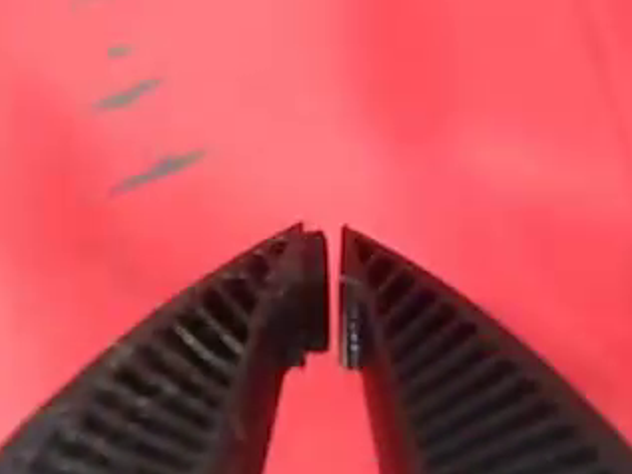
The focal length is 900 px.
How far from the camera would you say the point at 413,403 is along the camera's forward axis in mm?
101

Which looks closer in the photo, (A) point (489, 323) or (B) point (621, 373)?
(A) point (489, 323)

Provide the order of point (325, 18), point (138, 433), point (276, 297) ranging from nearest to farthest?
1. point (138, 433)
2. point (276, 297)
3. point (325, 18)

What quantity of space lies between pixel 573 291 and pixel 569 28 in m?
0.04

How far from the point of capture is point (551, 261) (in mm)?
142

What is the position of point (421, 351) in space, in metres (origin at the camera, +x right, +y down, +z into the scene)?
(0.012, 0.013, 0.108)

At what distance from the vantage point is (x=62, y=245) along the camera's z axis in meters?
0.17

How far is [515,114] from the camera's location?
0.438ft

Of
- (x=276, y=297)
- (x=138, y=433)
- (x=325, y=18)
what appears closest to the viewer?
(x=138, y=433)

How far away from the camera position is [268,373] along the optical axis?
113mm

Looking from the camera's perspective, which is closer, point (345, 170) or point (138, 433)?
point (138, 433)

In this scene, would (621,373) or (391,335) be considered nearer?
(391,335)

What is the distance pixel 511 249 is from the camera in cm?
14.4

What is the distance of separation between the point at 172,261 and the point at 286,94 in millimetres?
37

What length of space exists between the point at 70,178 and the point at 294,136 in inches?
1.61

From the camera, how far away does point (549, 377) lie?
0.333ft

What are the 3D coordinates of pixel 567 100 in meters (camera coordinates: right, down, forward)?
(0.037, -0.020, 0.129)

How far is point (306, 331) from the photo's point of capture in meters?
0.13

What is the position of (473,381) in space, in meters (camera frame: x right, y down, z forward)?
(0.018, 0.016, 0.103)

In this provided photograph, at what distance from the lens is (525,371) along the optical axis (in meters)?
0.10

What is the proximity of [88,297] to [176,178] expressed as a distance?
0.091 feet
